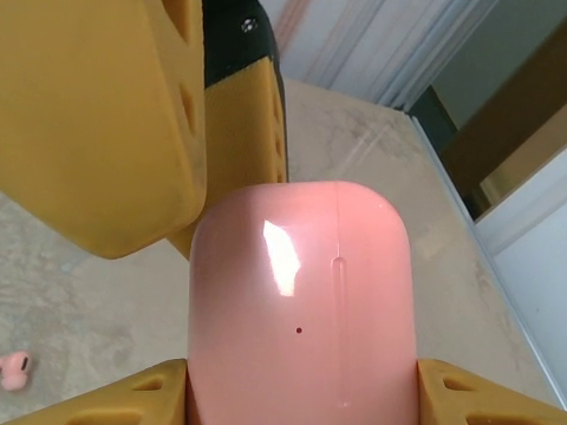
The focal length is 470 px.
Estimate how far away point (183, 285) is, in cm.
38.4
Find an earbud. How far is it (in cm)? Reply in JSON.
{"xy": [12, 365], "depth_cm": 27.9}
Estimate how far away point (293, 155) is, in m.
0.563
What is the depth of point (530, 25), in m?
2.370
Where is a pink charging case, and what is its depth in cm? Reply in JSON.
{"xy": [302, 409], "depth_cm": 8.1}
